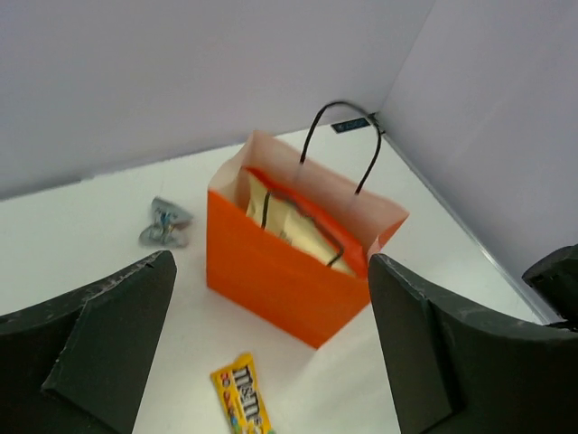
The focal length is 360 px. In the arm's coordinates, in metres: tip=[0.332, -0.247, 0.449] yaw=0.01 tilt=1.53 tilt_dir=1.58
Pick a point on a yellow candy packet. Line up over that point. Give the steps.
Yellow candy packet: pixel (236, 383)
Going straight down, the gripper lands at: (217, 414)
Gap right in the image ≈ 0.021 m
Gap up in the image ≈ 0.037 m
Image right, in the arm's axes = (cos(yaw), sin(yaw)) = (cos(0.01), sin(0.01)) = (1.000, 0.010)
Image up, in the arm's axes = (-sin(yaw), cos(yaw)) = (-0.010, 1.000)
Move = gap right × image right + gap up × image up = 0.021 × (1.000, 0.010) + 0.037 × (-0.010, 1.000) = (0.021, 0.037) m
New position = tip + move = (0.332, -0.247) + (0.021, 0.037) = (0.353, -0.210) m
Length of the move = √(0.021² + 0.037²) = 0.043 m
Lined up to begin with (within 0.02 m)? 0.043 ≥ 0.02, so no
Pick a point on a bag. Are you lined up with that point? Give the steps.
Bag: pixel (310, 298)
Going straight down, the gripper lands at: (217, 414)
Gap right in the image ≈ 0.091 m
Gap up in the image ≈ 0.106 m
Image right, in the arm's axes = (cos(yaw), sin(yaw)) = (cos(0.01), sin(0.01)) = (1.000, 0.010)
Image up, in the arm's axes = (-sin(yaw), cos(yaw)) = (-0.010, 1.000)
Move = gap right × image right + gap up × image up = 0.091 × (1.000, 0.010) + 0.106 × (-0.010, 1.000) = (0.090, 0.107) m
New position = tip + move = (0.332, -0.247) + (0.090, 0.107) = (0.422, -0.140) m
Length of the move = √(0.090² + 0.107²) = 0.140 m
Lined up (within 0.02 m)? 0.140 ≥ 0.02, so no
